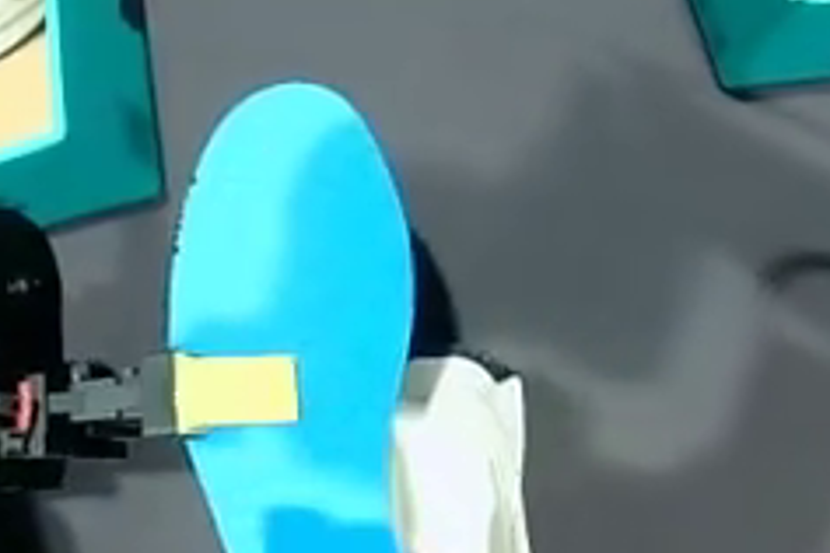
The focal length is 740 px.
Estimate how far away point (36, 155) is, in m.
0.39
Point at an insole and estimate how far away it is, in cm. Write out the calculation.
Position in the image: (292, 257)
Opposite edges: (191, 444), (390, 436)
Size in pixels = √((390 - 191)² + (444 - 436)²) = 199 px
True size ≈ 6.8 cm
Distance = focal length × true size / size in pixels = 740 × 6.8 / 199 = 25.3 cm
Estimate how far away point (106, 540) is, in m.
0.52
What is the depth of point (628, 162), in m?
0.45
